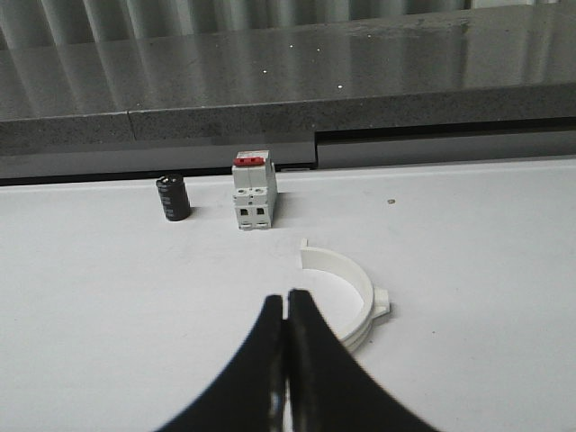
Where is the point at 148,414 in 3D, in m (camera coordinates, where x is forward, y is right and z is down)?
(0.292, -0.089, 0.136)

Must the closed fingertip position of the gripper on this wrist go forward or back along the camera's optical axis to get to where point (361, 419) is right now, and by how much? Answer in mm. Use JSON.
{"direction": "back", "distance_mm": 54}

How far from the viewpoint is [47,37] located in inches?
44.64

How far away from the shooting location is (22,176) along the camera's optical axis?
64.7cm

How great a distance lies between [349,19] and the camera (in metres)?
1.03

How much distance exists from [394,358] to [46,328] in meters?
0.28

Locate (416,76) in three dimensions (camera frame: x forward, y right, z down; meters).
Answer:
(0.563, 0.166, -0.162)

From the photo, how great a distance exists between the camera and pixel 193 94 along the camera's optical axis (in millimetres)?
598

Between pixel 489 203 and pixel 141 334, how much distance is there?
1.194 ft

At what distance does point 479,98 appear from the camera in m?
0.50

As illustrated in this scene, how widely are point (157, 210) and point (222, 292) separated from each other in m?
0.18

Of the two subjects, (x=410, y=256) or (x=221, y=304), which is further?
(x=410, y=256)

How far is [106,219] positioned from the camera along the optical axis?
0.52 metres

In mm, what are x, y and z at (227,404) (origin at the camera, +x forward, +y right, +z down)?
(67, -9, 30)

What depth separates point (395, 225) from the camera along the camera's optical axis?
0.45 meters

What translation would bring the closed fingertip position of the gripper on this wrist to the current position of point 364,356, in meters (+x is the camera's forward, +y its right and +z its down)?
(0.198, 0.053, 0.075)

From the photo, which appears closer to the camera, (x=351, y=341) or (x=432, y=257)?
(x=351, y=341)

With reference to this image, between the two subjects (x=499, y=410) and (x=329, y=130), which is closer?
(x=499, y=410)

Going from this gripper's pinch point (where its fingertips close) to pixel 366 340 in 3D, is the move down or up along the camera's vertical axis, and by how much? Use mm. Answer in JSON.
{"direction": "down", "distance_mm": 67}

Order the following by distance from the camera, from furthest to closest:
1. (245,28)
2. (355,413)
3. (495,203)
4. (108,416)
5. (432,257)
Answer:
(245,28) → (495,203) → (432,257) → (108,416) → (355,413)

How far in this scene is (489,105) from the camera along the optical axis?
1.653 ft

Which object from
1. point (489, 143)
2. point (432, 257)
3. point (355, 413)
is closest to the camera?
point (355, 413)

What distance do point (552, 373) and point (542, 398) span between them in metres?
0.02

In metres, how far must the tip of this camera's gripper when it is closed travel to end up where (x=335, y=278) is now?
0.28

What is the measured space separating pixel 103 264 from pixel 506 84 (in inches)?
18.71

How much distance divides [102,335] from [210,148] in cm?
28.6

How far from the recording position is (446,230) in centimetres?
43.6
